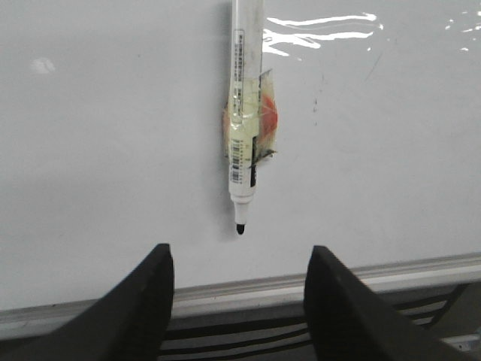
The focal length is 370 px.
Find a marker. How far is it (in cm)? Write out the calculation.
Location: (248, 11)
Endpoints: (229, 116), (259, 117)
Span in the image = √((259 - 229)² + (117 - 116)²) = 30 px
True span ≈ 1.5 cm
Depth = focal length · true span / span in the image = 370 · 1.5 / 30 = 18.5 cm
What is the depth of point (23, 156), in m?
0.205
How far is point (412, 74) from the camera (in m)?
0.207
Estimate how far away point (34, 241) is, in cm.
21.9
